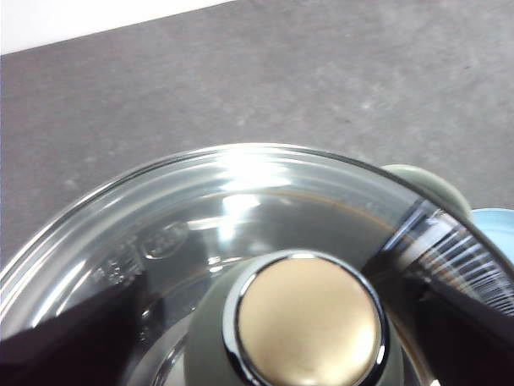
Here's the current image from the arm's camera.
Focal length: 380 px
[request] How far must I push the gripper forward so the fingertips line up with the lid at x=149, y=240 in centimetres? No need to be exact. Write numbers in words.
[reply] six centimetres
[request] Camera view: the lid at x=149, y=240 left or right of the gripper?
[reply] left
